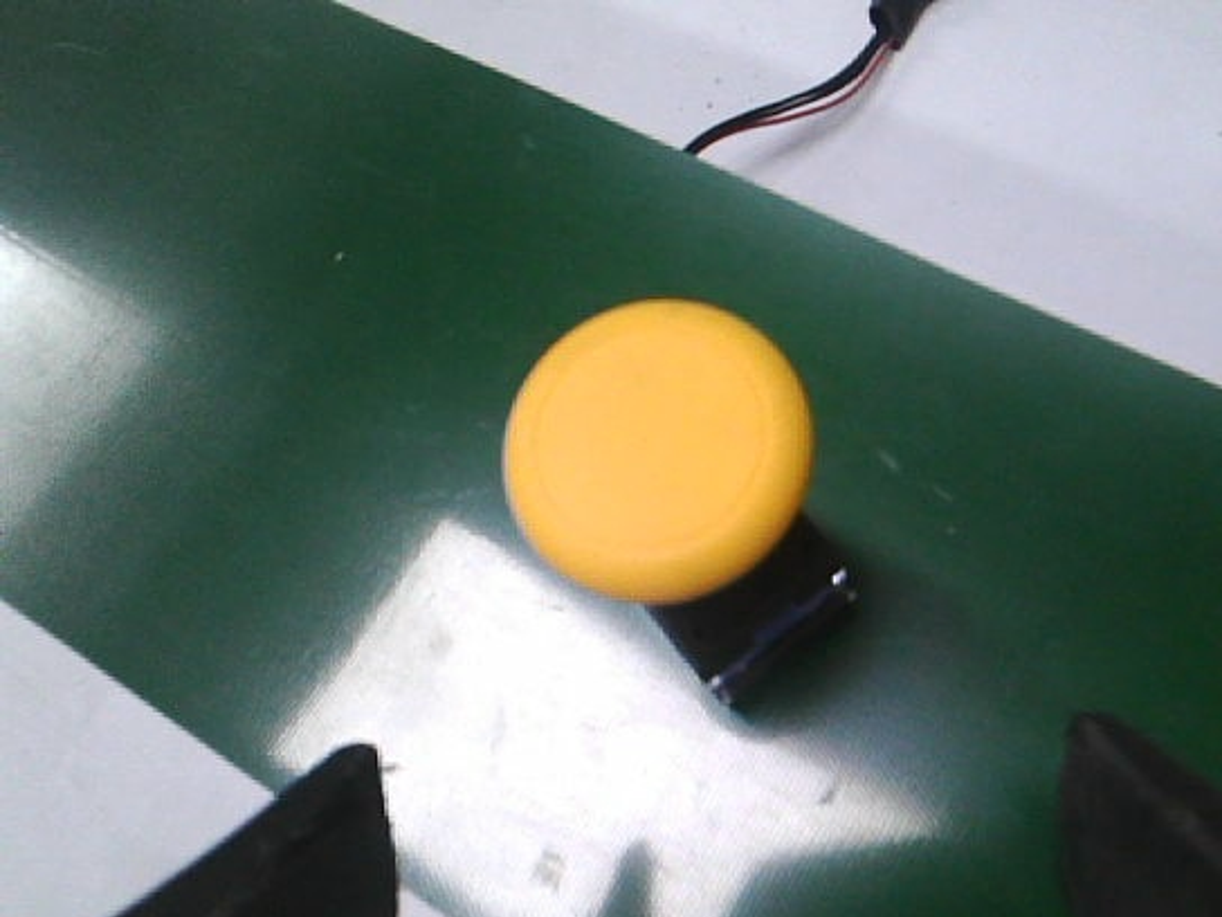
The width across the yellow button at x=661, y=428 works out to 4 centimetres.
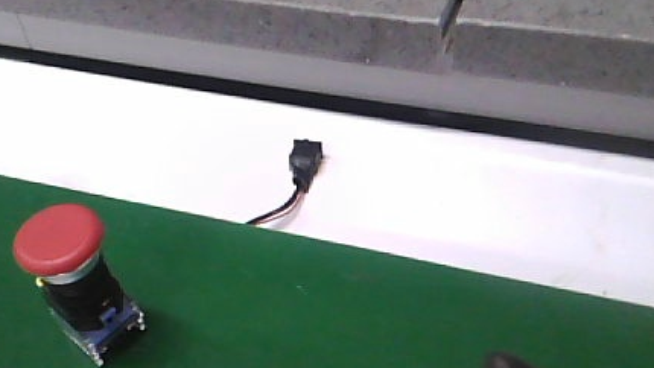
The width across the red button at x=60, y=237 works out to 4 centimetres.
